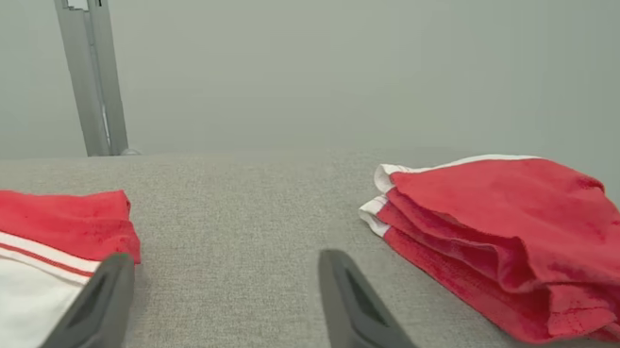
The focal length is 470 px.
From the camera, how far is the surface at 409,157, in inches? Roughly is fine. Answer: 19 in
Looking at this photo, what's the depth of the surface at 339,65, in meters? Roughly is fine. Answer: 0.76 m
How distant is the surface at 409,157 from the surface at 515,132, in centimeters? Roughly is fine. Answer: 44 cm
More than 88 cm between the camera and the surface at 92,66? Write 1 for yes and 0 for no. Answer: 0
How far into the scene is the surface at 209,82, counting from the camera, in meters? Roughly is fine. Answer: 0.74 m
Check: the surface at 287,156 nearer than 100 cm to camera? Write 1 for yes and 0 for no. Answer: 1
